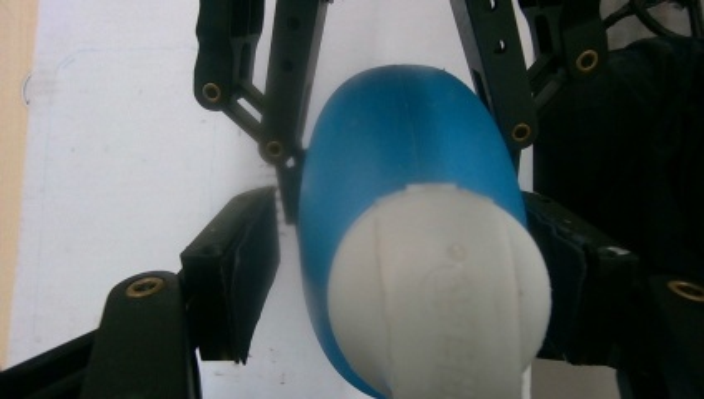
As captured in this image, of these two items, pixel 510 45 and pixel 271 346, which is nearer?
pixel 510 45

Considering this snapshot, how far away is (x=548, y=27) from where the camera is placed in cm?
9.1

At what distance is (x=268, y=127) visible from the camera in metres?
0.111

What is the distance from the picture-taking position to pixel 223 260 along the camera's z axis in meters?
0.070

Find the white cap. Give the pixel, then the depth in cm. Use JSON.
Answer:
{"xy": [439, 291], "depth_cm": 5.8}

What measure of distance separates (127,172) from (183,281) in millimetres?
348

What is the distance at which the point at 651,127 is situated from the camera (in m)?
0.403

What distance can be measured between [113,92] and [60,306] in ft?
0.724

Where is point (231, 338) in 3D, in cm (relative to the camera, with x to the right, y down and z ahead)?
(-2.5, 2.8, 7.3)

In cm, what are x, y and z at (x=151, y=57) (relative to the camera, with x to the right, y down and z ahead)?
(-20.4, -14.5, 36.4)

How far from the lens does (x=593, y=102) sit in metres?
0.432

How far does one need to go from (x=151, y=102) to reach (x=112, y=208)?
0.372 ft

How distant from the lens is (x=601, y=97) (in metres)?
0.429

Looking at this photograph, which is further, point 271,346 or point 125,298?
point 271,346

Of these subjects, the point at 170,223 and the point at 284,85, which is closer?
the point at 284,85

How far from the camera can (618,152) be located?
419 millimetres

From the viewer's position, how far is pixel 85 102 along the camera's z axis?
1.203ft

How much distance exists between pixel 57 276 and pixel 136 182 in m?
0.124
